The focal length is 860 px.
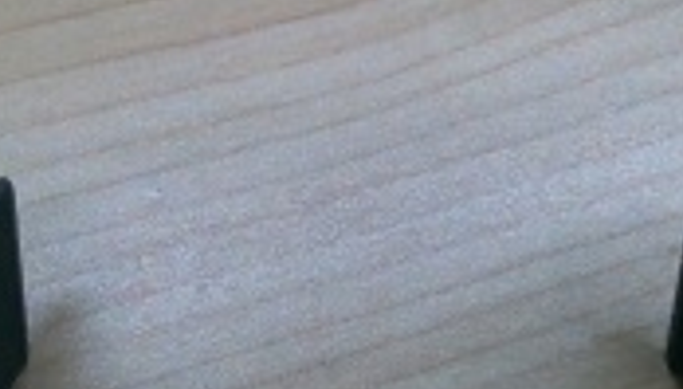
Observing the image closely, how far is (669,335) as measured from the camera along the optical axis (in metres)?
0.105

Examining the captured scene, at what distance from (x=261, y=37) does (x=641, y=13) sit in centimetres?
5.7

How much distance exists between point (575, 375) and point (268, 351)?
1.44 inches

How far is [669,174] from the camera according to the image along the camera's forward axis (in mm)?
118

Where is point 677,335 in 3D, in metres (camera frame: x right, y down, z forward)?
(0.039, 0.017, 0.104)

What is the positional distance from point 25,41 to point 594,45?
3.25 inches

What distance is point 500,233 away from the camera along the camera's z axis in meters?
0.112

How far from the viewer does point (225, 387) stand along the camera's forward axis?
3.94 inches

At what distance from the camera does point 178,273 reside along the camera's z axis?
0.106 metres

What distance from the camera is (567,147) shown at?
11.9 centimetres

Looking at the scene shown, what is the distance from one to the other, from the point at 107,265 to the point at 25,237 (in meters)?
0.012

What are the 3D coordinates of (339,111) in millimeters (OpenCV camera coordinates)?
(-1, -11, 119)

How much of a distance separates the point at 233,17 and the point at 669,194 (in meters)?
0.065

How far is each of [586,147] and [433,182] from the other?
0.072 feet

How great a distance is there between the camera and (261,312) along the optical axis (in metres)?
0.105

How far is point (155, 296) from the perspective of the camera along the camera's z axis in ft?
0.342

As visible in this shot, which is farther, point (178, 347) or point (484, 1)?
point (484, 1)

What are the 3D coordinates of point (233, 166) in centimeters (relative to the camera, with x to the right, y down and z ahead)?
(-1.5, -0.4, 11.3)

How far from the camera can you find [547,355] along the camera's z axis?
105 millimetres
